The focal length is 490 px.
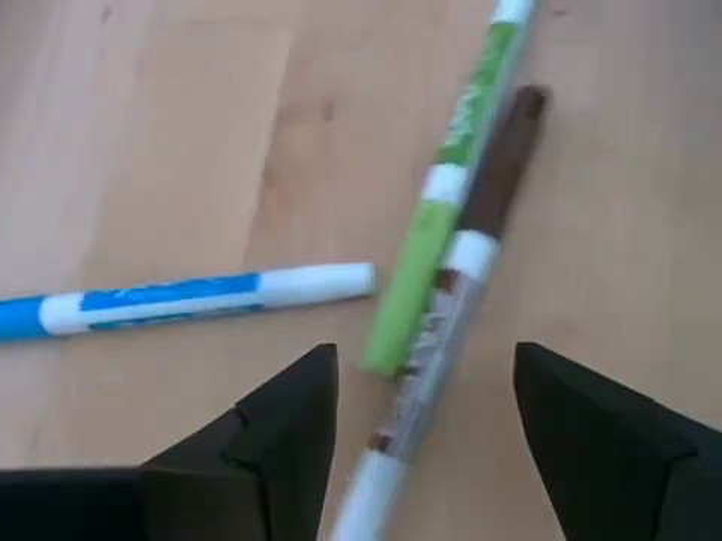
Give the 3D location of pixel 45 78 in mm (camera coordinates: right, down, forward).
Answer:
(-101, -62, 159)

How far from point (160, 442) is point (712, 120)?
17.3cm

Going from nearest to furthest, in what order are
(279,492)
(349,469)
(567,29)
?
(279,492)
(349,469)
(567,29)

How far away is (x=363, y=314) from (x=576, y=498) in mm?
67

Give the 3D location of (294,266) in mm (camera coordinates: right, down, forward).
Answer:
(-18, -1, 134)

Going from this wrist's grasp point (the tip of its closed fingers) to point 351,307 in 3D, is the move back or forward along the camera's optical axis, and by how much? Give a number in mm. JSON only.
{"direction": "forward", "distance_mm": 21}

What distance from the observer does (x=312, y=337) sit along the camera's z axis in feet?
0.42

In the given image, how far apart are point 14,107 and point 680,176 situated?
201mm

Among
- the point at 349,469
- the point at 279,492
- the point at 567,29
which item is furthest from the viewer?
the point at 567,29

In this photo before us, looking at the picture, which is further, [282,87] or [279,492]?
[282,87]

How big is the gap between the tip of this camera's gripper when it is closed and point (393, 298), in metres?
0.02

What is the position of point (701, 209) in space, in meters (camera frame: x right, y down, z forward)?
(0.091, -0.016, 0.126)

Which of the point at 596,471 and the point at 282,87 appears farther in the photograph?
the point at 282,87

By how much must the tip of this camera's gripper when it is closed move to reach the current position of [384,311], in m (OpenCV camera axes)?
(-0.008, -0.010, 0.016)

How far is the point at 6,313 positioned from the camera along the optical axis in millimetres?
130

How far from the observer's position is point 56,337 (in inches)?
5.41

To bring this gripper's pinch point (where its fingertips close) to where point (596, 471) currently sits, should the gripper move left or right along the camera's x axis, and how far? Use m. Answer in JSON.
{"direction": "right", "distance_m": 0.022}

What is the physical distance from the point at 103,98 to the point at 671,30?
0.571 ft

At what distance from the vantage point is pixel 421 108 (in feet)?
0.47

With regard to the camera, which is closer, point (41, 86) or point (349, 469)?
point (349, 469)

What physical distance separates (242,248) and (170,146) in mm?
41

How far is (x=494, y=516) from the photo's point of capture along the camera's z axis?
4.49 inches

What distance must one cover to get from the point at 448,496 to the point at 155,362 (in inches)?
3.30

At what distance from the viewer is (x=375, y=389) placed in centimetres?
12.4

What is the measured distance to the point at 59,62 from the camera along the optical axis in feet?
0.53

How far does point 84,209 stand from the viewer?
0.15 m

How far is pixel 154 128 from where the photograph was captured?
150 millimetres
